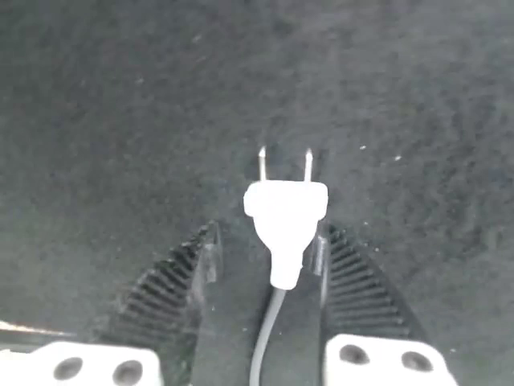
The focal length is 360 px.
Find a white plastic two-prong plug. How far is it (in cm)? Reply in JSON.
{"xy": [287, 211], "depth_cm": 11.2}
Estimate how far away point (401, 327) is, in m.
0.08
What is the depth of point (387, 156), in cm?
11.2
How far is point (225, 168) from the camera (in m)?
0.11
